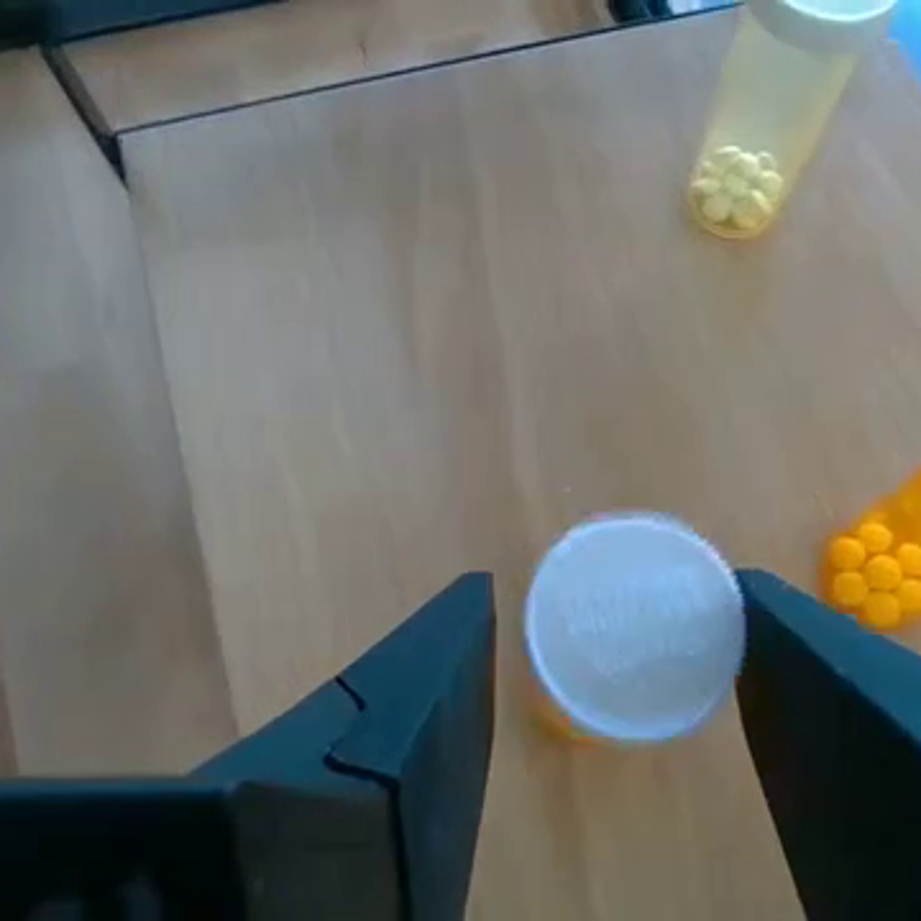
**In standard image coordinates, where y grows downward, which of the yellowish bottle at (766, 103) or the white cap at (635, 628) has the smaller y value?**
The yellowish bottle

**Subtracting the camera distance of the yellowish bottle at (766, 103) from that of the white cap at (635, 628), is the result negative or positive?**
Negative

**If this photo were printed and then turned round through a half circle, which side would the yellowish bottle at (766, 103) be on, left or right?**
Left

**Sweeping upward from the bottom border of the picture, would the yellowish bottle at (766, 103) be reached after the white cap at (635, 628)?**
Yes

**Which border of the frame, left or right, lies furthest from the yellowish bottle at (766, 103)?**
Left

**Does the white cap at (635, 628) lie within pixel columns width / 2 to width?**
Yes

